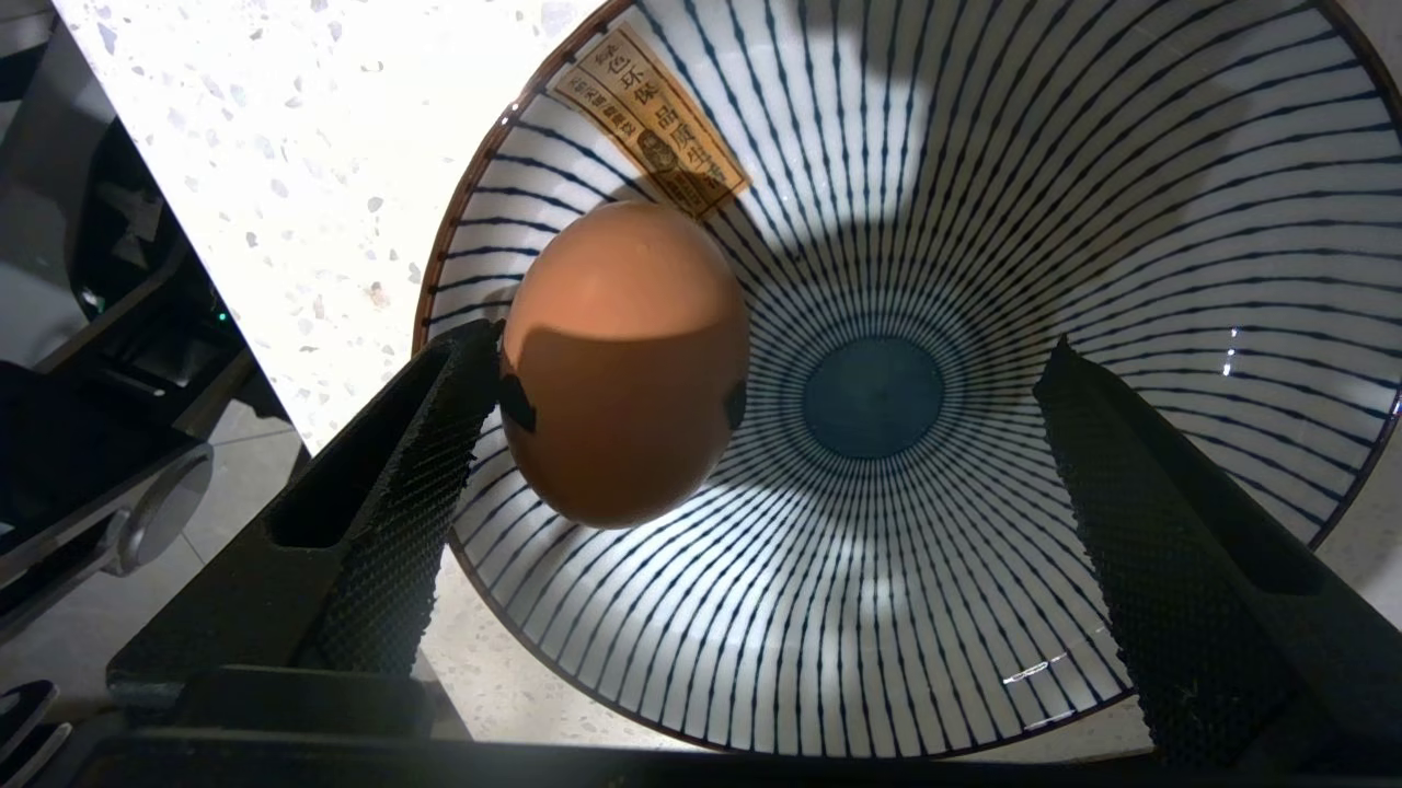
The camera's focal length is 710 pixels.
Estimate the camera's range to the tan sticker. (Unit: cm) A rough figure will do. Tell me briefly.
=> Roughly 12 cm.
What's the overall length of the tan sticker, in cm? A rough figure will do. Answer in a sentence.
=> I'd put the tan sticker at 4 cm.
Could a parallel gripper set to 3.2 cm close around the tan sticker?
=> Yes.
